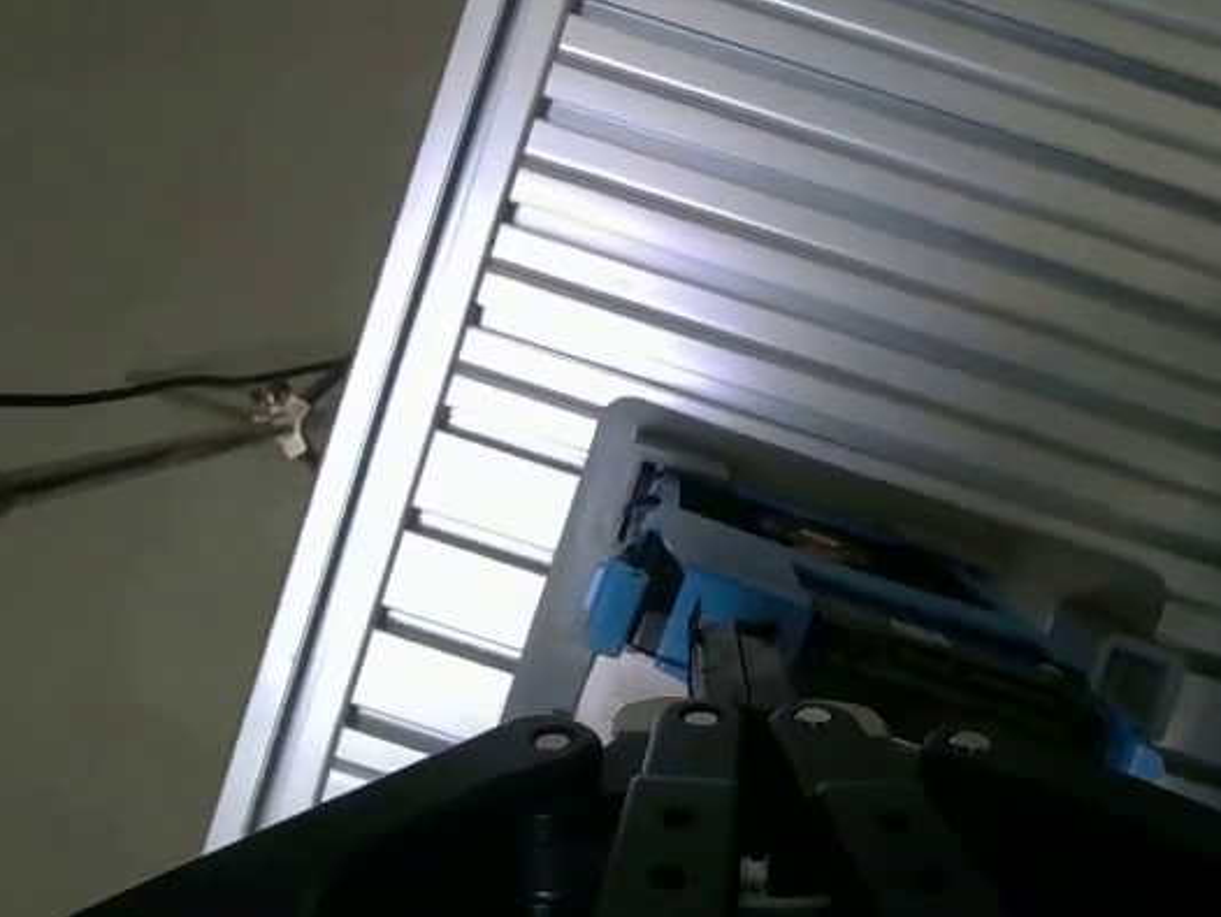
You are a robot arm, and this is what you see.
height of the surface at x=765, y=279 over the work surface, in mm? 0
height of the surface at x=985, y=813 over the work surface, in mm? 246
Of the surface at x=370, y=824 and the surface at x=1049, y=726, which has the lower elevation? surface at x=1049, y=726
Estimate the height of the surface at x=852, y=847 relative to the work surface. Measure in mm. 262
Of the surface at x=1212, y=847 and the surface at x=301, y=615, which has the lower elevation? surface at x=301, y=615
